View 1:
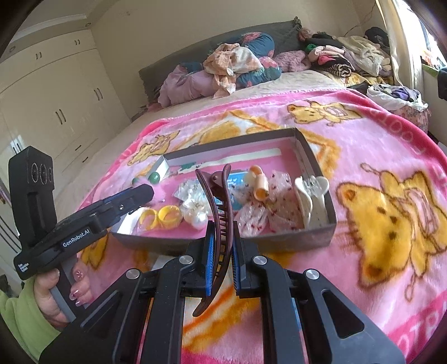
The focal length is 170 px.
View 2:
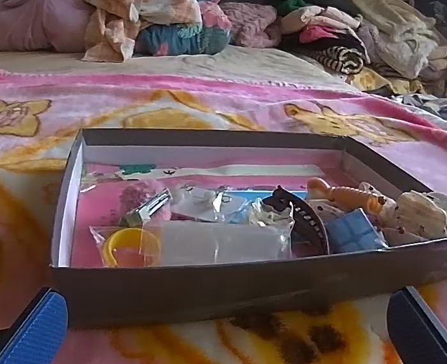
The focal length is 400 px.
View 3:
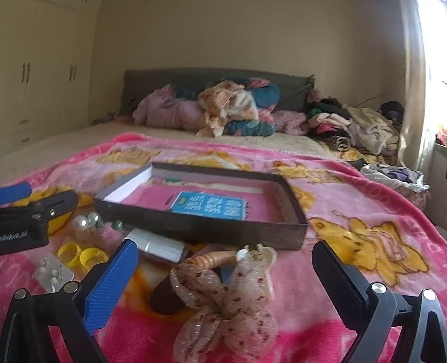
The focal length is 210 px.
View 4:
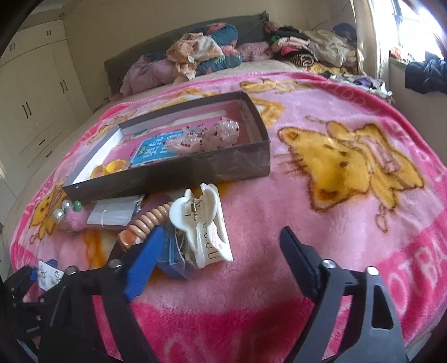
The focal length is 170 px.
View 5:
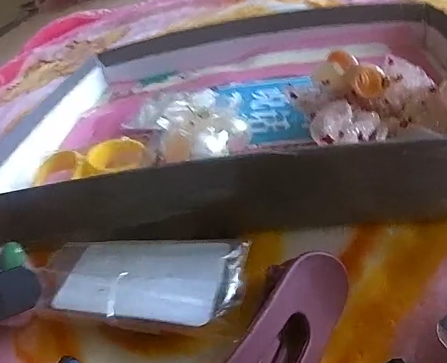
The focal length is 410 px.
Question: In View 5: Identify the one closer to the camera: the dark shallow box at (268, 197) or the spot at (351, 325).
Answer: The spot at (351, 325).

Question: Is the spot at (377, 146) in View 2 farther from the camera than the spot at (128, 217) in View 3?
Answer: Yes.

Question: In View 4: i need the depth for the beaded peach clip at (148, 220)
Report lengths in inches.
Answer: About 5.1 in.

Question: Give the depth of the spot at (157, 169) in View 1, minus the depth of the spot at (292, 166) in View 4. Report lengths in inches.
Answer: 7.5 in.

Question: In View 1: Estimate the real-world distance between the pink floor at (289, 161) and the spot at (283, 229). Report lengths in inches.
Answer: About 6.0 in.

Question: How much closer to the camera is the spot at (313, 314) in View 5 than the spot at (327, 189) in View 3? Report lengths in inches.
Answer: 14.4 in.

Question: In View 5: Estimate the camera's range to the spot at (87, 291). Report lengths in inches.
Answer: About 6.0 in.

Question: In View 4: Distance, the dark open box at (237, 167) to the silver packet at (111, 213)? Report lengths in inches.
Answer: About 5.6 in.

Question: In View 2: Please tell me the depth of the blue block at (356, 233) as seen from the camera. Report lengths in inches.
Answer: About 9.7 in.

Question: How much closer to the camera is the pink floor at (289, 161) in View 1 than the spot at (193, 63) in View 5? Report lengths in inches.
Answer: 3.2 in.

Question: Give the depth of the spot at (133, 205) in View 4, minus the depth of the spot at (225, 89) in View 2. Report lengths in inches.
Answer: -23.7 in.

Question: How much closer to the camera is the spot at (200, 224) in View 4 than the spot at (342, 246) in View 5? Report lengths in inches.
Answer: 1.7 in.

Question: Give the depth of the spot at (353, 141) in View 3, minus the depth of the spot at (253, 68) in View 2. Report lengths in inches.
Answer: 14.1 in.

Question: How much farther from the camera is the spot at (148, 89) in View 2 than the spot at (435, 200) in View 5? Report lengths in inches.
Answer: 20.0 in.

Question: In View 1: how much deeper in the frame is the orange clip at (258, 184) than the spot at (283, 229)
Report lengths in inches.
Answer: About 1.5 in.

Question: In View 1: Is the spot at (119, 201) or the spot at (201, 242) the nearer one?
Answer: The spot at (201, 242).

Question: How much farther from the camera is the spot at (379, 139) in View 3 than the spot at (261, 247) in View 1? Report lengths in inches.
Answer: 47.1 in.

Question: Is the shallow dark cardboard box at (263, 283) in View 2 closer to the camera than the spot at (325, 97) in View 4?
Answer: Yes.

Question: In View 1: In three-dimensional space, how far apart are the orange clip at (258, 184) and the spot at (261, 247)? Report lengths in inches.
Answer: About 3.1 in.

